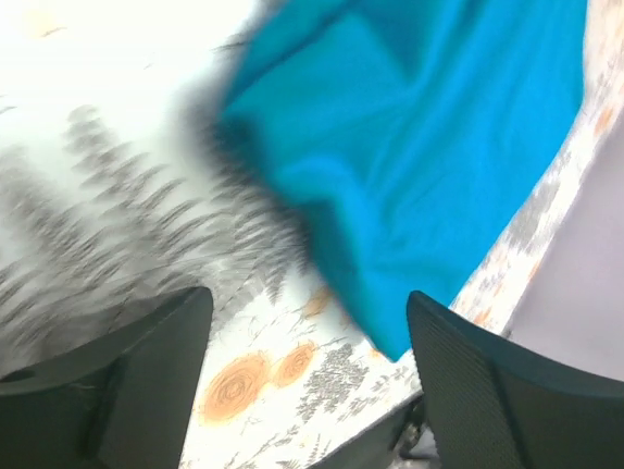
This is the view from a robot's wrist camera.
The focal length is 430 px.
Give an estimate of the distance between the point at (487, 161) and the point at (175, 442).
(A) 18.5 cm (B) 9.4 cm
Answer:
A
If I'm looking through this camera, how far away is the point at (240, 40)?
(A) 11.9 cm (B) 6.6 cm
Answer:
A
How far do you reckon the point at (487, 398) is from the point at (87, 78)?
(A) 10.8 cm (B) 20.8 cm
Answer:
A
